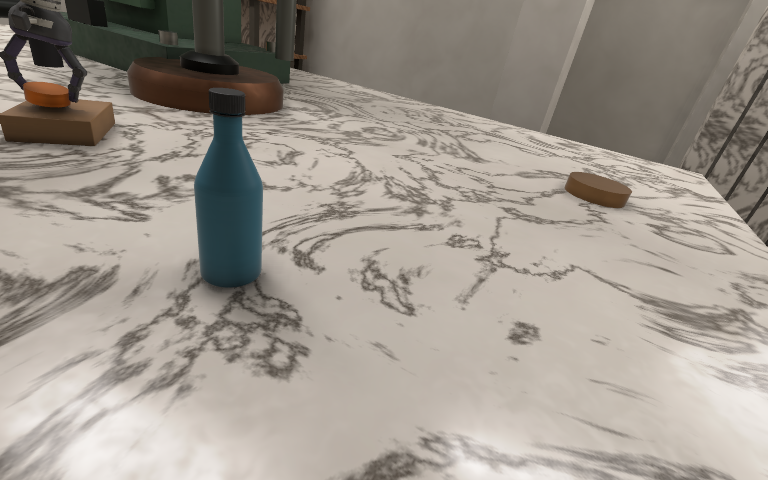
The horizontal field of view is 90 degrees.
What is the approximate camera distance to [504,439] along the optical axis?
0.34m

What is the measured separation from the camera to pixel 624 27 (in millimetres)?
2771

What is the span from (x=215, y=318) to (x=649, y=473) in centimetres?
43.9

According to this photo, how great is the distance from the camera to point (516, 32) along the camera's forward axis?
2.47m

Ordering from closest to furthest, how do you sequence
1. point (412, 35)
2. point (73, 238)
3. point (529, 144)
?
point (73, 238) → point (529, 144) → point (412, 35)

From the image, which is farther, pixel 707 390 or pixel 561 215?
pixel 561 215

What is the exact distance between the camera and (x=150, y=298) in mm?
421

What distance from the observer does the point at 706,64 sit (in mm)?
2628

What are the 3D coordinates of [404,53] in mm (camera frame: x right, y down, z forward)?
(193, -1760, 3608)

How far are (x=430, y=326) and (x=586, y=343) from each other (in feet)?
0.66

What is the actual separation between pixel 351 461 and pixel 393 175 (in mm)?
709

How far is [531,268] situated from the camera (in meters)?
0.63

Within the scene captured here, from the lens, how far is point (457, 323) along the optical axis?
0.47 meters

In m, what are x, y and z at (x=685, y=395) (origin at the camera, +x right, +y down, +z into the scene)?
(0.339, 0.175, 0.430)

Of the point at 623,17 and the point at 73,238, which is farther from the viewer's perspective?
the point at 623,17

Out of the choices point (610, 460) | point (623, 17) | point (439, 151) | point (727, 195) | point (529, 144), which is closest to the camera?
point (610, 460)

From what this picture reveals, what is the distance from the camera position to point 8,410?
0.29 metres

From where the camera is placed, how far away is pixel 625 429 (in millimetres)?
374

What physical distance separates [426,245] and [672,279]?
0.45 m

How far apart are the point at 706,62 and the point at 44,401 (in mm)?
3657

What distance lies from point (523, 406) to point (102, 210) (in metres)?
0.62

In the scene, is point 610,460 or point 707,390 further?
point 707,390

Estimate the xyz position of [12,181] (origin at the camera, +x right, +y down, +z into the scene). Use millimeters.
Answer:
(-577, -91, 593)
